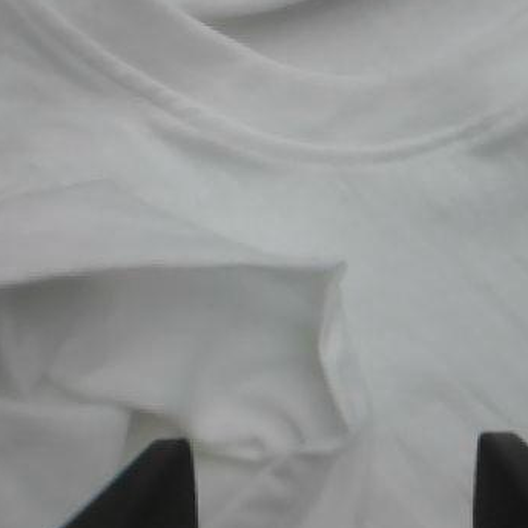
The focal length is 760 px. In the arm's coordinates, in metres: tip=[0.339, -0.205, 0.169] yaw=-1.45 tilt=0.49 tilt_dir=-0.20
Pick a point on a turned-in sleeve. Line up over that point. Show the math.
Turned-in sleeve: at (200, 346)
Going straight down, the gripper lands at: (282, 439)
Offset right in the image: about -0.023 m
Offset up in the image: about 0.027 m
Image right, in the arm's axes = (cos(yaw), sin(yaw)) = (cos(-1.45), sin(-1.45)) = (0.121, -0.993)
Image up, in the arm's axes = (-sin(yaw), cos(yaw)) = (0.993, 0.121)
Move = offset right * image right + offset up * image up = -0.023 * (0.121, -0.993) + 0.027 * (0.993, 0.121) = (0.024, 0.026) m
Goal = tip + move = (0.339, -0.205) + (0.024, 0.026) = (0.363, -0.179) m
Distance to move = sqrt(0.024^2 + 0.026^2) = 0.035 m
Lined up already (within 0.02 m)? 0.035 >= 0.02, so no
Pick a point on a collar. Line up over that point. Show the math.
Collar: at (352, 135)
Going straight down, the gripper lands at: (282, 439)
Offset right in the image: about 0.022 m
Offset up in the image: about 0.086 m
Image right, in the arm's axes = (cos(yaw), sin(yaw)) = (cos(-1.45), sin(-1.45)) = (0.121, -0.993)
Image up, in the arm's axes = (-sin(yaw), cos(yaw)) = (0.993, 0.121)
Move = offset right * image right + offset up * image up = 0.022 * (0.121, -0.993) + 0.086 * (0.993, 0.121) = (0.088, -0.011) m
Goal = tip + move = (0.339, -0.205) + (0.088, -0.011) = (0.427, -0.216) m
Distance to move = sqrt(0.088^2 + (-0.011)^2) = 0.089 m
Lined up already (within 0.02 m)? 0.089 >= 0.02, so no
